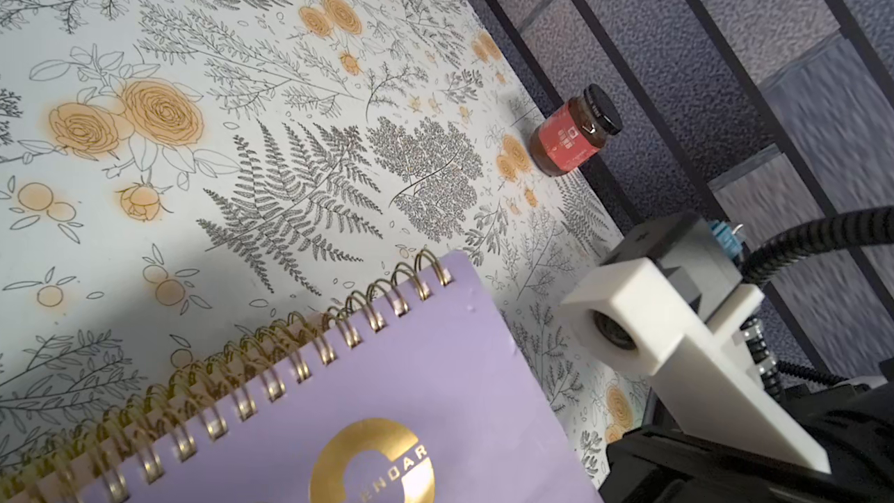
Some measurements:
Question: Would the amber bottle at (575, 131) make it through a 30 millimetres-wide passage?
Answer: No

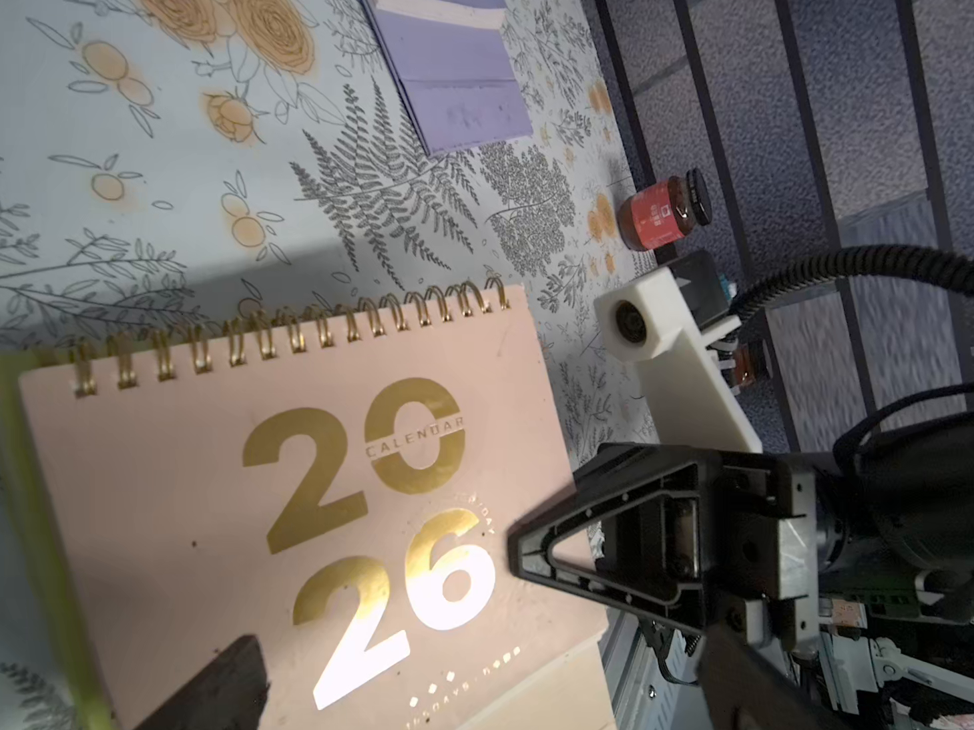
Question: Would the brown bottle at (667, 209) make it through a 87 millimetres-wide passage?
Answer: Yes

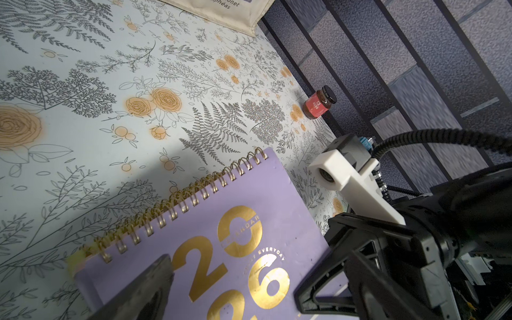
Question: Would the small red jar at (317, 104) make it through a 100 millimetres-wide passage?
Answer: Yes

